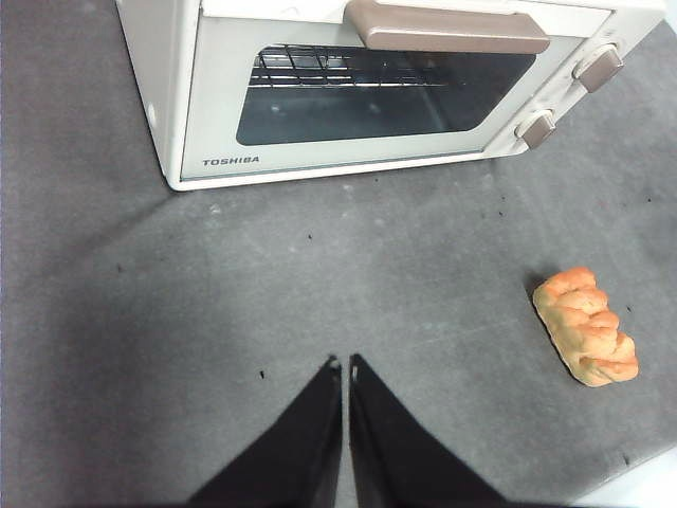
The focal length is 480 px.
Input: How far are the tips of the gripper jaws from the handle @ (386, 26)? No need to be exact.
Output: Roughly 18 cm.
Input: How far are the tips of the gripper jaws from the golden-orange bread? No need to be exact.
Output: Roughly 35 cm.
